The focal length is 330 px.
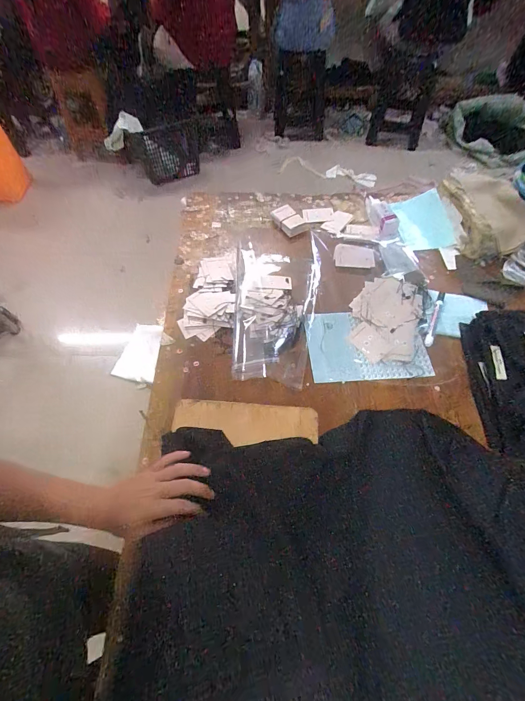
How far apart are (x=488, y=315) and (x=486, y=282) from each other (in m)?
0.126

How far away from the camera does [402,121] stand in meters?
2.110

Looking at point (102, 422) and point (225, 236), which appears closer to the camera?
point (225, 236)

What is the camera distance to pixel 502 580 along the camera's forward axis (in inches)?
17.90

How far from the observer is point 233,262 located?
753 millimetres

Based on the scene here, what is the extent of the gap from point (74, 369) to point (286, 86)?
1907 mm

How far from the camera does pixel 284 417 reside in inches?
21.85

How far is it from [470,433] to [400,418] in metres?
0.120

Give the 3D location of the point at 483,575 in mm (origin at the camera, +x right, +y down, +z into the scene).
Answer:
(314, 319, 462)

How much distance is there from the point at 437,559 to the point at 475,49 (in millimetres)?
2602

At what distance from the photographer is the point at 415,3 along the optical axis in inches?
64.73

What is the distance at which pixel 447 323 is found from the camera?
2.187 feet

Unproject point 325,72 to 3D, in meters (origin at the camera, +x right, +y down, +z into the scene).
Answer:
(0.373, -1.634, 1.912)

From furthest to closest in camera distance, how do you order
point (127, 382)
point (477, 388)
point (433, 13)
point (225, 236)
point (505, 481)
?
point (433, 13) > point (127, 382) > point (225, 236) > point (477, 388) > point (505, 481)

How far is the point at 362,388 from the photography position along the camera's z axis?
0.611m

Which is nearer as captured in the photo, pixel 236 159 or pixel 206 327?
pixel 206 327

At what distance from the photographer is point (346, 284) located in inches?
28.19

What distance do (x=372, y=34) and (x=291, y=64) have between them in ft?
1.578

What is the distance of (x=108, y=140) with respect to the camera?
1944mm

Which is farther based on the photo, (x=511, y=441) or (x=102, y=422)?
(x=102, y=422)

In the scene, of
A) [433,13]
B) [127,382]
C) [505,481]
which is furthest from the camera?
[433,13]

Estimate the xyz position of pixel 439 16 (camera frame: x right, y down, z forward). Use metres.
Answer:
(0.918, -1.731, 1.688)

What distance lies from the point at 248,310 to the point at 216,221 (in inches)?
12.01
